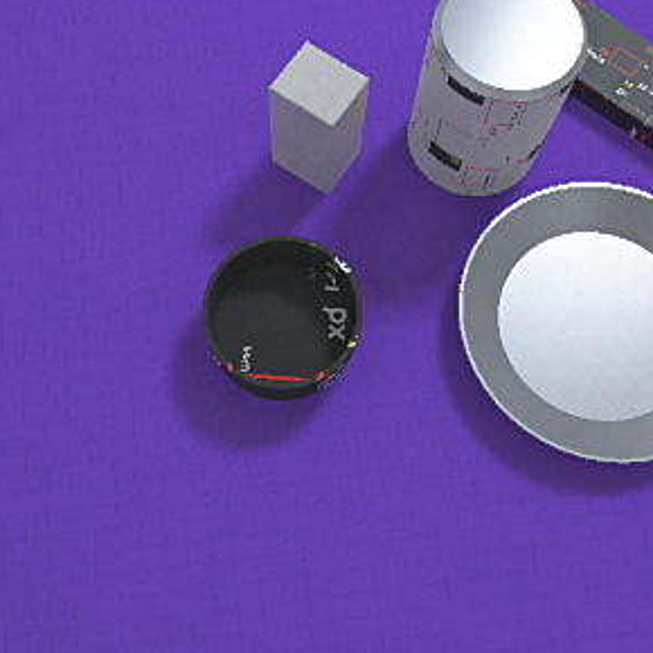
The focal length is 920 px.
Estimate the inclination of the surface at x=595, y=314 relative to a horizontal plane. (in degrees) 0
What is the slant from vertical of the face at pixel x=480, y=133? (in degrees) 0
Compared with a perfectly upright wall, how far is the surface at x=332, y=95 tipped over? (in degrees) 90
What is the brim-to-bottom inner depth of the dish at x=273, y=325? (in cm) 2.9
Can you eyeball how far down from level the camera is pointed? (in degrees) 73
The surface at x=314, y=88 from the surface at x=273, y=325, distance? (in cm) 12.6
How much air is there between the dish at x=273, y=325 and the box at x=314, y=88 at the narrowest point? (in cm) 4.3
